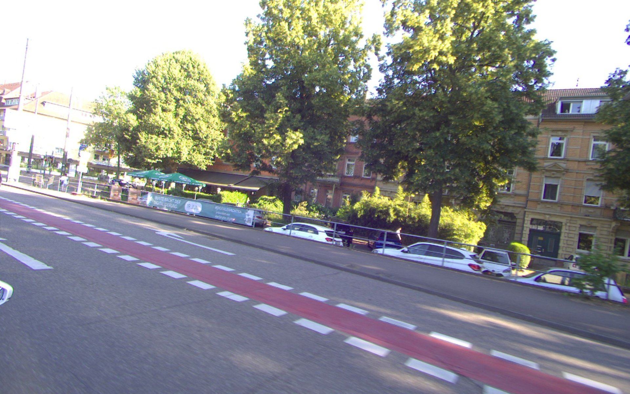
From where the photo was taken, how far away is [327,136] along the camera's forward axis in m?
18.4

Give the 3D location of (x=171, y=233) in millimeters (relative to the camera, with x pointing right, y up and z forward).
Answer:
(-4878, -891, 10926)

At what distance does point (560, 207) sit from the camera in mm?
26326

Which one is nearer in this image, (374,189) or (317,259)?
(317,259)

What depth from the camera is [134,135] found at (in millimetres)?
37723

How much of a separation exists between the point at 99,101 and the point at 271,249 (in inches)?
2258

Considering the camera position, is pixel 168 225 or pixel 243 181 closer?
pixel 168 225

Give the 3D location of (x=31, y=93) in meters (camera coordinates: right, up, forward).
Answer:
(-64.84, 24.54, 73.52)

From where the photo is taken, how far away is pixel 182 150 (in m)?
37.8

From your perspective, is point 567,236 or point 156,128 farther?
point 156,128

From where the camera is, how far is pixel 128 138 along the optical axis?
3747 centimetres

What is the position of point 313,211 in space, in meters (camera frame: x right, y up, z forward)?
(-0.35, -0.60, 34.73)

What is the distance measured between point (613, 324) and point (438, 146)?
35.2 feet

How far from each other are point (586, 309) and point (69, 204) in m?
20.8

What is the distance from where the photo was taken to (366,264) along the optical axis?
928 cm

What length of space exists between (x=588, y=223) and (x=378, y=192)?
54.0 feet

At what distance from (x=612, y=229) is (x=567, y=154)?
20.8 feet

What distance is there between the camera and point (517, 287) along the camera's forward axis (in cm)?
884

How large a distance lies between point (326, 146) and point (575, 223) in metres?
21.2

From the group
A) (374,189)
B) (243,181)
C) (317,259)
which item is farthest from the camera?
(243,181)

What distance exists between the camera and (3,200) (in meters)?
13.2

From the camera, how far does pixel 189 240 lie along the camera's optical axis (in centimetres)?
1005

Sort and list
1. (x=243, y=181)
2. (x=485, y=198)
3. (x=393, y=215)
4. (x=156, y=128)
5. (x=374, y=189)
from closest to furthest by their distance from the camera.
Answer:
(x=485, y=198) → (x=393, y=215) → (x=374, y=189) → (x=156, y=128) → (x=243, y=181)
